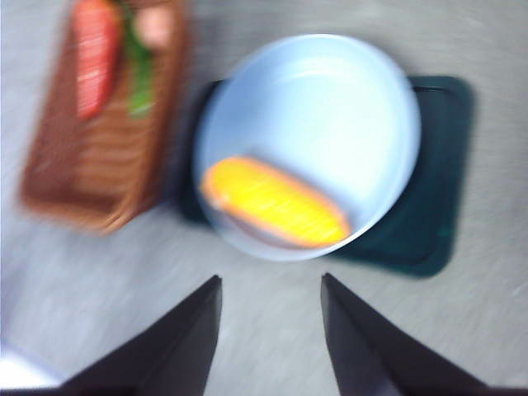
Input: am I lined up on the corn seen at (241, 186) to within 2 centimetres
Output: no
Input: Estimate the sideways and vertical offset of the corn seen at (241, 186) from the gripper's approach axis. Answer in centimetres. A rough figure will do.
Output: Left 3 centimetres and down 3 centimetres.
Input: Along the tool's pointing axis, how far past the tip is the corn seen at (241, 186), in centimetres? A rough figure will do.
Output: 19 centimetres.
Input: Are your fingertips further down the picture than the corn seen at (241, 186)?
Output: Yes.
